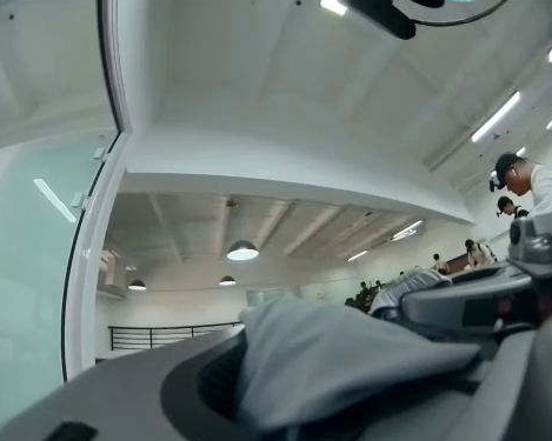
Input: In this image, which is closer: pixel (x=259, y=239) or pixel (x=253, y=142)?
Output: Pixel (x=253, y=142).
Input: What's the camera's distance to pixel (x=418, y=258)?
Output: 5.21 m.
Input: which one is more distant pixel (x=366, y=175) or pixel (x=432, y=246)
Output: Pixel (x=432, y=246).
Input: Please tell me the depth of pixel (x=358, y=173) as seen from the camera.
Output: 1.97 m.
